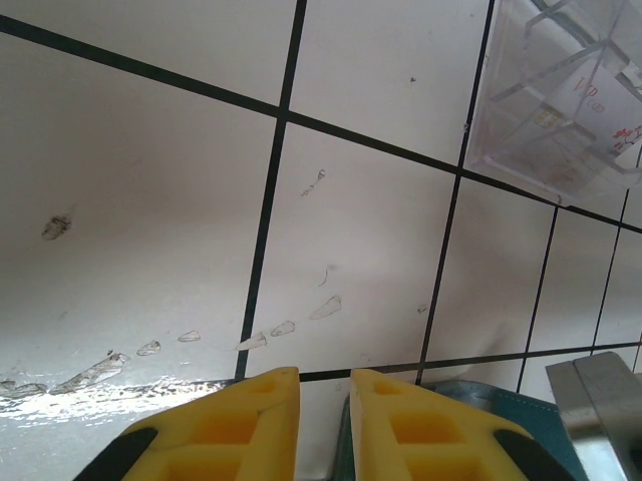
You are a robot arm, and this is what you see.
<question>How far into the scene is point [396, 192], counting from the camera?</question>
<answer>It's about 0.176m away.</answer>
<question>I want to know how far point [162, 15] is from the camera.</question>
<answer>It's roughly 0.116m from the lens.</answer>
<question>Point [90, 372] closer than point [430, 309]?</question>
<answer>yep</answer>
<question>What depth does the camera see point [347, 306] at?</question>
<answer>I'd estimate 0.171m.</answer>
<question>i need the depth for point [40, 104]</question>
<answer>I'd estimate 0.104m.</answer>
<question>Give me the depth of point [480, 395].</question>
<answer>Roughly 0.220m.</answer>
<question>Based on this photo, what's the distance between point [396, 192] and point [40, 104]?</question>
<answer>Best guess: 0.131m.</answer>
